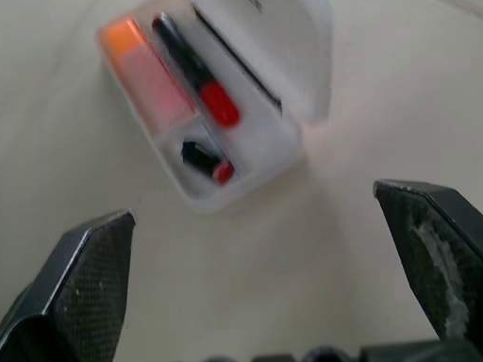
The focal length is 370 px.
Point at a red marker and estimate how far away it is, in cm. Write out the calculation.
Position in the image: (215, 98)
Endpoints: (186, 77), (205, 64)
Span in the image = √((205 - 186)² + (77 - 64)²) = 23 px
Actual span ≈ 1.6 cm
Distance from the camera = focal length · actual span / span in the image = 370 · 1.6 / 23 = 25.7 cm
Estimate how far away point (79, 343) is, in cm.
6.6
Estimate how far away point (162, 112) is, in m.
0.26
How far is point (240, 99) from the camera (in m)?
0.26
